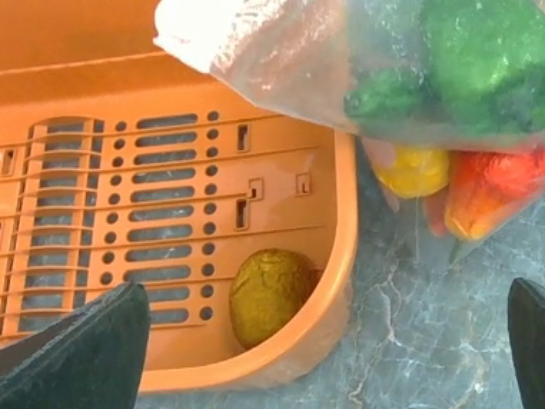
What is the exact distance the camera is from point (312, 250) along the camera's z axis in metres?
0.431

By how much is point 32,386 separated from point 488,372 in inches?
14.07

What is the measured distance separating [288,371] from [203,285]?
12.1cm

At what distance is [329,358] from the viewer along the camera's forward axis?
1.375ft

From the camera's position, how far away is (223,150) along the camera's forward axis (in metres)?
0.482

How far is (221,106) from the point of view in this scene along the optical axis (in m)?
0.498

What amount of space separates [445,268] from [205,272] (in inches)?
6.72

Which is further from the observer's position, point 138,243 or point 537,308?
point 138,243

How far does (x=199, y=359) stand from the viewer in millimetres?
421

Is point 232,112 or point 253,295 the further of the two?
point 232,112

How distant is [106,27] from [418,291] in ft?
0.952

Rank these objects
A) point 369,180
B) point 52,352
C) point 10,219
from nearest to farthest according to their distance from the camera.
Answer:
point 52,352, point 369,180, point 10,219

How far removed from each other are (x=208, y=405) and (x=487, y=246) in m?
0.223

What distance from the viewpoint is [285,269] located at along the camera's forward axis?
386 millimetres

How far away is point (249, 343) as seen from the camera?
38.1 cm

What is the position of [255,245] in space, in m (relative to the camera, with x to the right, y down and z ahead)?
(-0.011, 0.029, 0.444)

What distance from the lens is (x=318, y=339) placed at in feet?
1.025

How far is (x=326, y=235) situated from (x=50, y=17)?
0.807 ft

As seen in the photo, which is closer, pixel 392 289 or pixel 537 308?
pixel 537 308

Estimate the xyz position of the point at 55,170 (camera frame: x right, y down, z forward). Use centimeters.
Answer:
(-16.7, -2.6, 50.0)

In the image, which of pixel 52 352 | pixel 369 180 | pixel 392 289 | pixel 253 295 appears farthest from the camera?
pixel 369 180

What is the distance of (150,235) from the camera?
47.0cm

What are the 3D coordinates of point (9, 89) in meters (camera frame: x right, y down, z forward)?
(-0.209, -0.092, 0.520)
